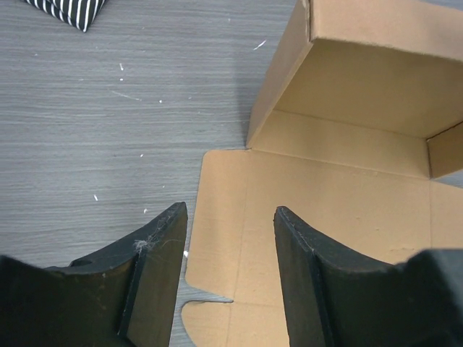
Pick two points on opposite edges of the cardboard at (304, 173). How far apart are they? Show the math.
Physical span ≈ 31.0 cm
Edges: (201, 173), (448, 173)
Apparent span = 448 − 201 = 247 px
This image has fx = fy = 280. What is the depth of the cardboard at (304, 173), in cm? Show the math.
Distance = focal length × physical span / apparent span = 280 × 31.0 / 247 = 35.1 cm
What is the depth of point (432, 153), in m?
0.380
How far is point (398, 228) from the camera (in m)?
0.362
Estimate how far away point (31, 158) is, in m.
0.315
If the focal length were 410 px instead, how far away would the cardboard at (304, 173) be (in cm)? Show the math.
Distance = focal length × physical span / apparent span = 410 × 31.0 / 247 = 51.5 cm
